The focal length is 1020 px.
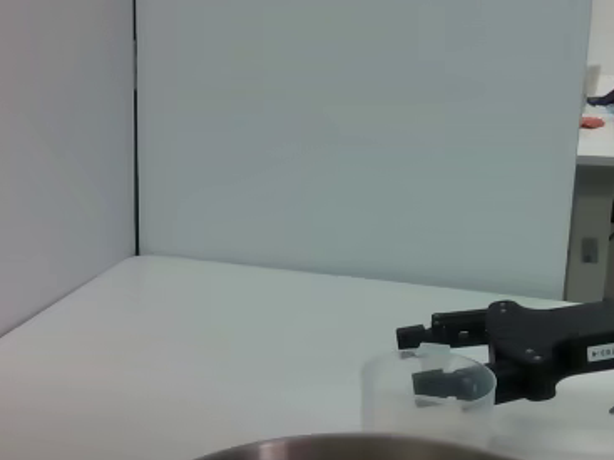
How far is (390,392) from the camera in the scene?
526 mm

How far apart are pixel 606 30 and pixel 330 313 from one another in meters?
1.888

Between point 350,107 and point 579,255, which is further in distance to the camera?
point 579,255

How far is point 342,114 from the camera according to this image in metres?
0.878

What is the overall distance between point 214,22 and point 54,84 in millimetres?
164

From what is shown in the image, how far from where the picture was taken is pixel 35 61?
29.65 inches

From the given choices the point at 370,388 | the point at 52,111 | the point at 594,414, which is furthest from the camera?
the point at 52,111

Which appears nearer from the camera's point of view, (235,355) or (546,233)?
(235,355)

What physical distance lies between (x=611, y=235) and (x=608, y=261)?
68 mm

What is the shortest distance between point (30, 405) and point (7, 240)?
0.479 feet

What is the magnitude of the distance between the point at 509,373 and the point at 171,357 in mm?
266

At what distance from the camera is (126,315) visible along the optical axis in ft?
2.691

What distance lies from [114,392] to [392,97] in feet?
1.137

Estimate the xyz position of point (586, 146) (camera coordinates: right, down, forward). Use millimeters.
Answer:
(507, -152, 1841)

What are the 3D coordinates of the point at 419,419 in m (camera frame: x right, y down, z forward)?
(0.056, 0.095, 0.515)

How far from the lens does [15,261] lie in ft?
2.519

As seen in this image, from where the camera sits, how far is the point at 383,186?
0.888 metres

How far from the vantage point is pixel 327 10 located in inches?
33.60

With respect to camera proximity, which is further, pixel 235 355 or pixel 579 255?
pixel 579 255

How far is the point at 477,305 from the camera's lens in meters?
0.859

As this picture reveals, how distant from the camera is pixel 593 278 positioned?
6.484 feet

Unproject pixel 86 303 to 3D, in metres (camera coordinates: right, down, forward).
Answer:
(-0.181, 0.060, 0.842)

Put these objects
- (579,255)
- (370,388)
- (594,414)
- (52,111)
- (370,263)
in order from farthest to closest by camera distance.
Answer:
(579,255) > (370,263) > (52,111) > (594,414) > (370,388)
